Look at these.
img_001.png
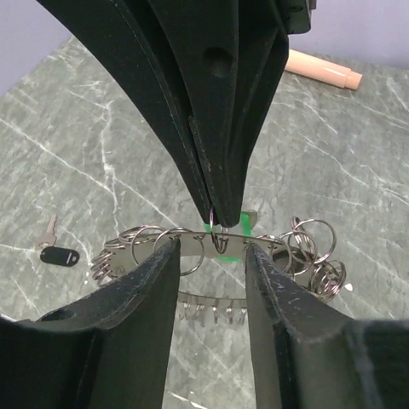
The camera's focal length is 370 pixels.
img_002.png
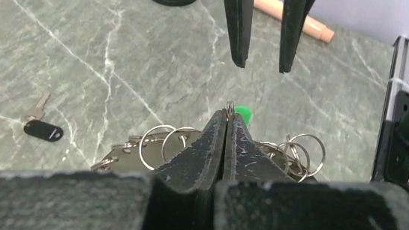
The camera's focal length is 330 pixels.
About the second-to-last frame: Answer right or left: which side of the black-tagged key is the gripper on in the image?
right
